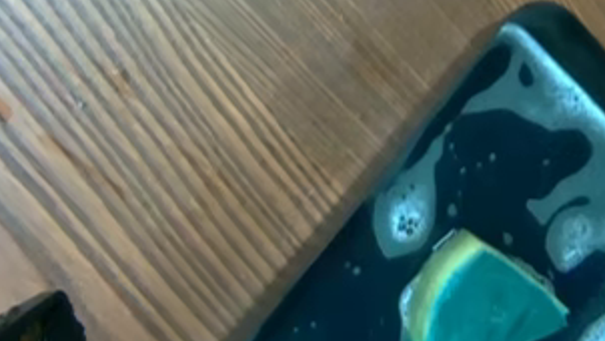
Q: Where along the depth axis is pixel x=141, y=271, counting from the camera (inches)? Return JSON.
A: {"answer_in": 12.0}
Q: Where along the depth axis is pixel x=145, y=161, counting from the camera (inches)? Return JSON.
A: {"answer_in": 11.7}
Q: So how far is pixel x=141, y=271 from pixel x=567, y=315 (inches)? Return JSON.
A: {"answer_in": 8.5}
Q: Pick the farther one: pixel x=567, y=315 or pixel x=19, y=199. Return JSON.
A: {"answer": "pixel x=567, y=315"}
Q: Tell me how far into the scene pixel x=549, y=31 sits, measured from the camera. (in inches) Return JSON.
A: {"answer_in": 12.4}
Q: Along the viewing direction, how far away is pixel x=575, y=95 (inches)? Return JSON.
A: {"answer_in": 12.7}
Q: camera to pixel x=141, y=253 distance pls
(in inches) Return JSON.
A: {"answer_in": 11.9}
